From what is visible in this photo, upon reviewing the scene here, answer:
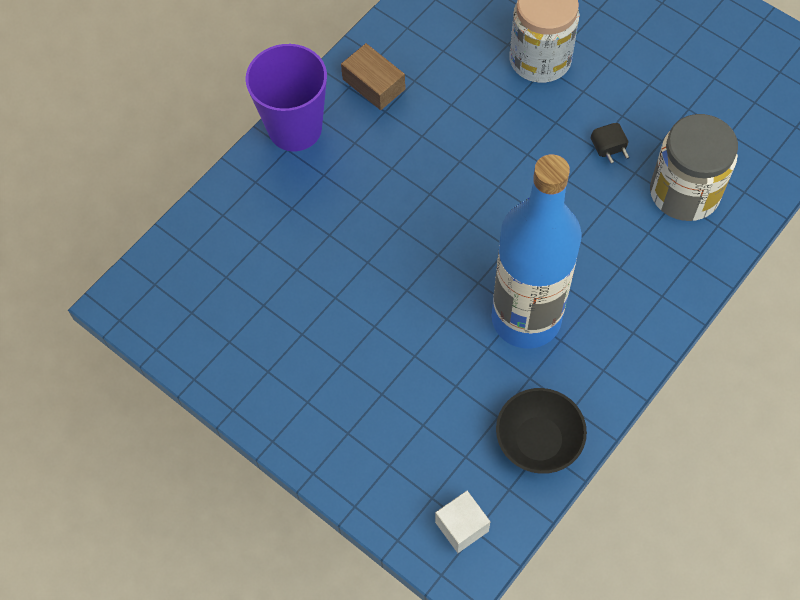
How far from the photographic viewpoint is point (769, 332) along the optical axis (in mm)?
2138

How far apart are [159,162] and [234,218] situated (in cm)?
96.5

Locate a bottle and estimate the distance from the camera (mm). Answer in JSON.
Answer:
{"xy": [536, 260], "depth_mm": 1147}

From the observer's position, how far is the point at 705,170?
129.1 cm

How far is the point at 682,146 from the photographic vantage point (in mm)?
1304

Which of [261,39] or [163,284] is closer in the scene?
[163,284]

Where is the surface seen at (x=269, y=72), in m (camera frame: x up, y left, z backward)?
(0.257, 0.147, -1.397)

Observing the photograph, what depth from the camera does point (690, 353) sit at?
6.968ft

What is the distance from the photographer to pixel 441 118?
145.0 cm

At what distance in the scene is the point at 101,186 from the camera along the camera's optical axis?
90.21 inches

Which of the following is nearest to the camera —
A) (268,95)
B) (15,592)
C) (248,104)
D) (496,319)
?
(496,319)

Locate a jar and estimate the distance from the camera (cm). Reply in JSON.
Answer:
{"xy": [694, 167], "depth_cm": 129.3}

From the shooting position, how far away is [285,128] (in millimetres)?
1378

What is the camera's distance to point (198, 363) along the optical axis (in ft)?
4.335

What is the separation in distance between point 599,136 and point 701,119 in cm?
13.1

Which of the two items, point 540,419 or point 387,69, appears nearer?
point 540,419

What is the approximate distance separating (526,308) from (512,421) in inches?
4.89

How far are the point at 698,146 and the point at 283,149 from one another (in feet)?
1.536

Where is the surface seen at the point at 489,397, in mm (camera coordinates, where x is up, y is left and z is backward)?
(-102, -94, -1298)
